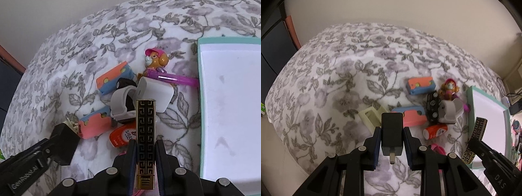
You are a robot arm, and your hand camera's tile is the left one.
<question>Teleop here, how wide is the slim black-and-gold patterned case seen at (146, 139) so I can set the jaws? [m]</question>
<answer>0.014 m</answer>
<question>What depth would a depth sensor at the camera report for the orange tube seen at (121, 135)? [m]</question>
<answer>0.192 m</answer>
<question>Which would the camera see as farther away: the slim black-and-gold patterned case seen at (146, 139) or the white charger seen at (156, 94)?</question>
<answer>the white charger</answer>
